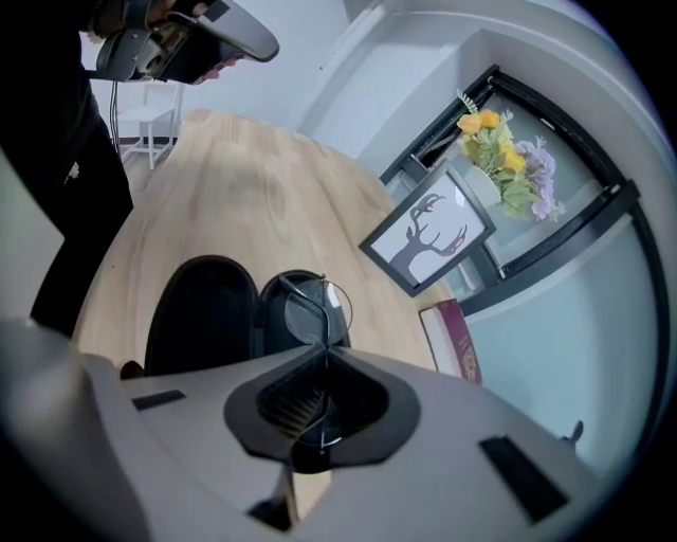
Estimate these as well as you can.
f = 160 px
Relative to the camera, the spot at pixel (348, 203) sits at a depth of 0.355 metres.
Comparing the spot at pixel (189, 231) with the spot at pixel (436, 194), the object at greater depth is the spot at pixel (436, 194).
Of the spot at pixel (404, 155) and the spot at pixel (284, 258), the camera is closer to the spot at pixel (284, 258).
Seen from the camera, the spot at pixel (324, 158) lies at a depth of 0.449 metres.
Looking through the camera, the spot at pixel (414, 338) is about 0.243 metres away.
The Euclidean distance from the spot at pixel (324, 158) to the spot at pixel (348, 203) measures 0.232 metres.
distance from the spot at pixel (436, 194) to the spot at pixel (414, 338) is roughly 0.238 metres
